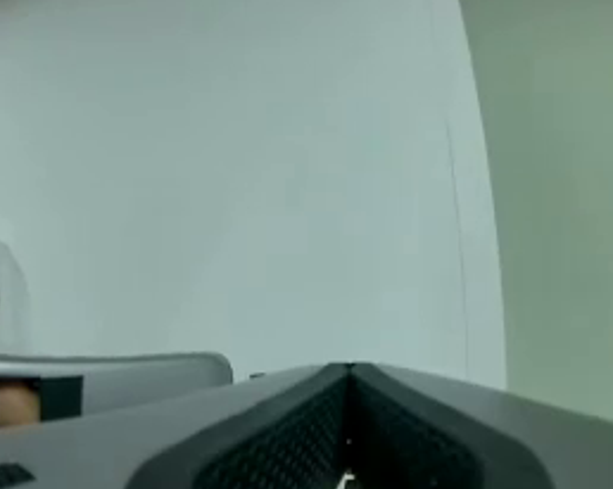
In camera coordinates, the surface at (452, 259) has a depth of 82.1 cm.
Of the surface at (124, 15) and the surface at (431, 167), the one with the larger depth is the surface at (124, 15).
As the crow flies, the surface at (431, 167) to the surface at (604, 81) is 75.5 cm.
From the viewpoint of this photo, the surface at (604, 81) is 86.9 cm away.
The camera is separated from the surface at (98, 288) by 102.8 cm.
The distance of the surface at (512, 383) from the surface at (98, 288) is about 122.8 cm.
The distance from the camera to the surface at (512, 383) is 91.6 cm.
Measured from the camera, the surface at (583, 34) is 88.4 cm away.
